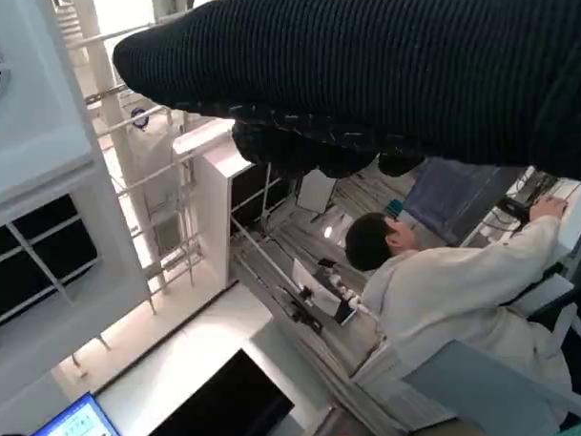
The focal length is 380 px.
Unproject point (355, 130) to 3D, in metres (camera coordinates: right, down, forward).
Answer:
(0.011, -0.015, 0.065)

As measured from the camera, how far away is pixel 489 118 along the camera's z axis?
0.053m

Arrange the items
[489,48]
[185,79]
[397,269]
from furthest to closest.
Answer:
[397,269], [185,79], [489,48]

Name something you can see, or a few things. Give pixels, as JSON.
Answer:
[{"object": "person", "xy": [439, 293]}]

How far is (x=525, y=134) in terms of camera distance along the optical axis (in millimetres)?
52

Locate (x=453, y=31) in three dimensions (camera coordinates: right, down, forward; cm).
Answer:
(2.2, -2.6, 5.2)

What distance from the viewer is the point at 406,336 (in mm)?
952

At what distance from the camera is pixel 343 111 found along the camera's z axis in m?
0.063

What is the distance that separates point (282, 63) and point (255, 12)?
0.010 m

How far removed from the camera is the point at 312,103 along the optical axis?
0.065 m

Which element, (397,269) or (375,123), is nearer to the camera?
(375,123)

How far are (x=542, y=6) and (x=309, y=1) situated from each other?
0.107ft

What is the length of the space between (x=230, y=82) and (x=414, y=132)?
0.034 metres

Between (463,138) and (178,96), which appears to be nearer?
(463,138)

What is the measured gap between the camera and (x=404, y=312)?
3.136 feet

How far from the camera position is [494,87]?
0.166 feet

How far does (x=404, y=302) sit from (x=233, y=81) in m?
0.962

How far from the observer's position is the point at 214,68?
7.1cm
